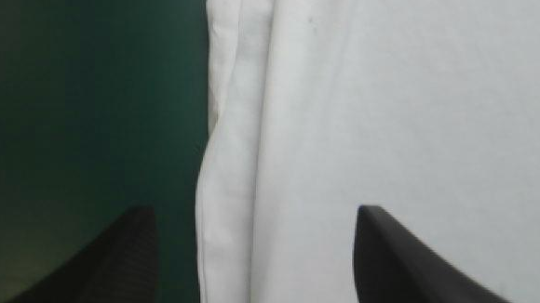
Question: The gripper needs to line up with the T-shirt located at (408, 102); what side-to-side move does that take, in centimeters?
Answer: 9.2 centimetres to the right or so.

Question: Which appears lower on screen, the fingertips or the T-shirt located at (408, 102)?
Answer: In the picture, the fingertips appear lower than the T-shirt located at (408, 102).

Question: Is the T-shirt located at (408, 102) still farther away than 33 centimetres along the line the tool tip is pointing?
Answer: no

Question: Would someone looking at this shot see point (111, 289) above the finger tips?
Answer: No.

